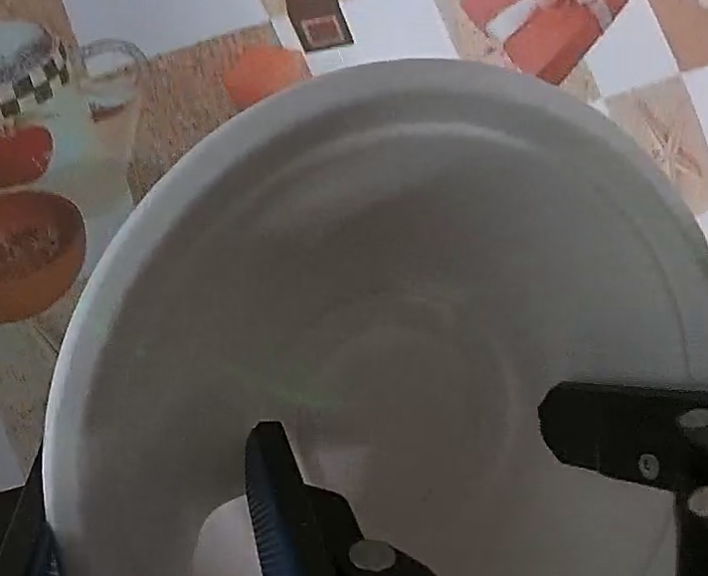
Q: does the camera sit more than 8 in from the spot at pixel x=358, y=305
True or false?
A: False.
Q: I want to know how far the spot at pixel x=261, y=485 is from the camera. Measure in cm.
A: 10.1 cm.
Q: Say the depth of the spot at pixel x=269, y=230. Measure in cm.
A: 10.9 cm.
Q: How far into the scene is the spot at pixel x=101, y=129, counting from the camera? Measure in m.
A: 0.182 m.
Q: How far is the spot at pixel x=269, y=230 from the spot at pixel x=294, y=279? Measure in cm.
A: 1.7 cm.
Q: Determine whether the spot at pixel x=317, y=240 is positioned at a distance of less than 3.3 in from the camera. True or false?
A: False.
